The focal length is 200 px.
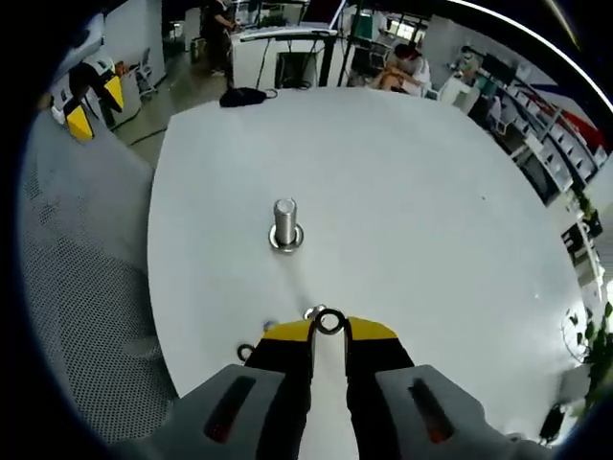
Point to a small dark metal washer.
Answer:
(329,321)

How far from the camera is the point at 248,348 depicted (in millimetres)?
162

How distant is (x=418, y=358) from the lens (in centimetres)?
17.5

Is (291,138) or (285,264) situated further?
(291,138)

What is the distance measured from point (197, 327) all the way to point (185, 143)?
329 millimetres

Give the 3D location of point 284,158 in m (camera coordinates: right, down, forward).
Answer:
(-0.058, -0.113, 0.300)

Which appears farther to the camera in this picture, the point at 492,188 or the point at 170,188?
the point at 492,188

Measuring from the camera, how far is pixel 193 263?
19.6 cm

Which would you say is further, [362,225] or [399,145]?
[399,145]

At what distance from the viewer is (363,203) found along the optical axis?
0.901ft

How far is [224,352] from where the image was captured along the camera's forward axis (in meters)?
0.155

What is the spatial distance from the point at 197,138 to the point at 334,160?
268 mm

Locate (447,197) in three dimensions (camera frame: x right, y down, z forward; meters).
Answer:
(0.230, -0.060, 0.317)

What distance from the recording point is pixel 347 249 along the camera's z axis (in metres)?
0.234

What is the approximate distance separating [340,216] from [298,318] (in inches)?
5.34

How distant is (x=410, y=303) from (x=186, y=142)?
0.454m

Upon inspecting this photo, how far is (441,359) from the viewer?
17.4 cm

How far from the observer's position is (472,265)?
0.818ft

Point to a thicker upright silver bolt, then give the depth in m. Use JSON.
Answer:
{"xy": [284, 224], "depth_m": 0.180}
